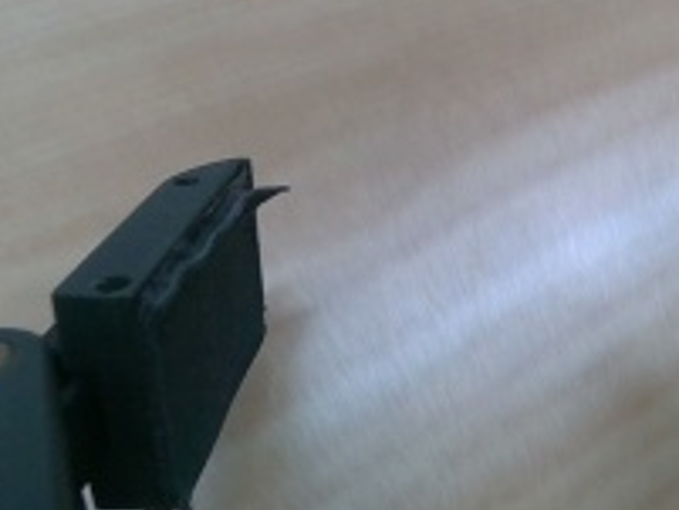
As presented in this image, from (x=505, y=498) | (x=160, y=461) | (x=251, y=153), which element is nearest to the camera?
(x=160, y=461)

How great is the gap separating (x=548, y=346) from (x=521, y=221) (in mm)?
23

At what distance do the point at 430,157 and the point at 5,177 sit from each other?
0.234 feet

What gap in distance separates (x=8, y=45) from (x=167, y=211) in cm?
7.5

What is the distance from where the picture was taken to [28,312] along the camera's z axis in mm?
120

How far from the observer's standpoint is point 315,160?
0.13 metres

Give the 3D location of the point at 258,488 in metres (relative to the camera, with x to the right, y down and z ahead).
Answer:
(-0.011, 0.033, 0.109)

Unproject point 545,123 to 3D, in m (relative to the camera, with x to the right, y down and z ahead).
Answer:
(0.038, -0.025, 0.132)

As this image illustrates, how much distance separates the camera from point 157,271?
0.08m

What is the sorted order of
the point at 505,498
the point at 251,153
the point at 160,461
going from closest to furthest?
the point at 160,461 → the point at 505,498 → the point at 251,153

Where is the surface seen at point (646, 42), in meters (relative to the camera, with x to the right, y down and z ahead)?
(0.062, -0.043, 0.139)

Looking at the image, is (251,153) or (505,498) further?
(251,153)

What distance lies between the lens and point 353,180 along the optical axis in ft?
0.42

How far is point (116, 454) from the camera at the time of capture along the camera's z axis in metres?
0.08

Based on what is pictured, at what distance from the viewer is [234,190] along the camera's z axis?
0.10 meters

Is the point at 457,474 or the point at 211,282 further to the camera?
the point at 457,474

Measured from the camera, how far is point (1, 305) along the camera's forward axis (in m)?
0.12

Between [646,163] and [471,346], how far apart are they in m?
0.05

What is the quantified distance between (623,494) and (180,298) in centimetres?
7.1

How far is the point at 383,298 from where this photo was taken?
11.9 centimetres

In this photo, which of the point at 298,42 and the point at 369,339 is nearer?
the point at 369,339

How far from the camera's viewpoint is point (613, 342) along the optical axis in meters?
0.12

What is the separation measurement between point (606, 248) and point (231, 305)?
0.218 ft
